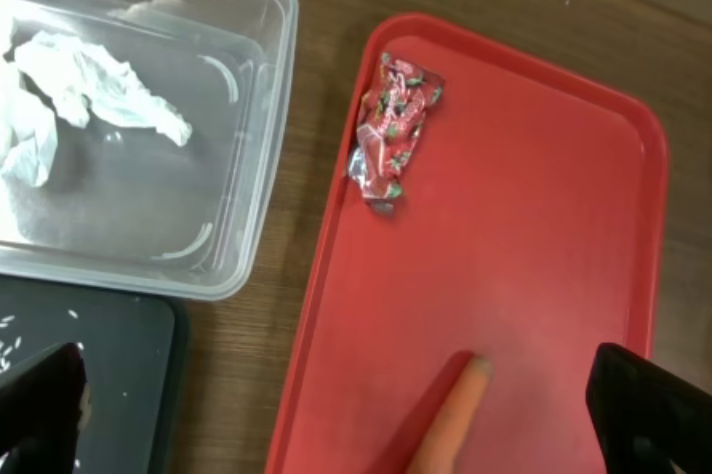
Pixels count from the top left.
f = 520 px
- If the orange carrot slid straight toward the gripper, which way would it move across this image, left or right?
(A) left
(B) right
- A
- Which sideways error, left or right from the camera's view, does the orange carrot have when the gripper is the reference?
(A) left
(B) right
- B
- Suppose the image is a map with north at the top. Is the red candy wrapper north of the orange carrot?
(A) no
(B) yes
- B
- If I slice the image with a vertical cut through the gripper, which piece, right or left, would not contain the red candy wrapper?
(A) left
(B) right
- A
